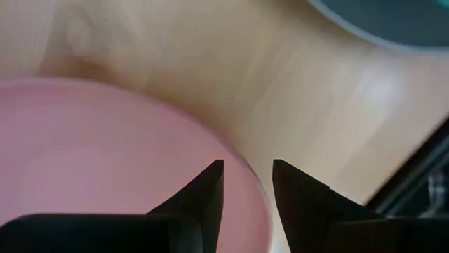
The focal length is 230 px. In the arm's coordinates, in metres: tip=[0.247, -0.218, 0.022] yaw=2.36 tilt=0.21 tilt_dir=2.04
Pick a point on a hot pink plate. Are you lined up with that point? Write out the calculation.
Hot pink plate: at (103, 150)
Going straight down, the gripper lands at: (232, 137)
Error right in the image ~ -0.074 m
Error up in the image ~ 0.000 m
Image right, in the arm's axes = (cos(yaw), sin(yaw)) = (cos(2.36), sin(2.36)) = (-0.710, 0.704)
Image up, in the arm's axes = (-sin(yaw), cos(yaw)) = (-0.704, -0.710)
Move = error right * image right + error up * image up = -0.074 * (-0.710, 0.704) + 0.000 * (-0.704, -0.710) = (0.053, -0.052) m
Goal = tip + move = (0.247, -0.218) + (0.053, -0.052) = (0.300, -0.270) m
Distance to move = sqrt(0.053**2 + (-0.052)**2) = 0.074 m
Lined up (within 0.02 m)? 0.074 >= 0.02, so no
